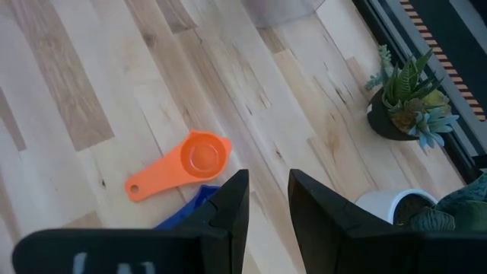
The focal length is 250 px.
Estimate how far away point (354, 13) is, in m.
0.477
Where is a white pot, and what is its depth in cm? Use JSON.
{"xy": [377, 202], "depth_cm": 33.8}
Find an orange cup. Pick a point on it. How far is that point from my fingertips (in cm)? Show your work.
Where the fingertips would meet: at (271, 180), depth ≈ 10.9 cm
Orange cup: at (193, 164), depth ≈ 31.0 cm
Forward = object depth - fingertip depth = 31.0 - 10.9 = 20.1 cm
Right of the fingertips ≈ -7.8 cm
Down from the fingertips ≈ 1.3 cm
Straight-line distance = √(forward² + right² + down²) = √(20.1² + (-7.8)² + 1.3²) = 21.6 cm
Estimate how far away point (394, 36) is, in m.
0.463
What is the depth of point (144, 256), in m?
0.034
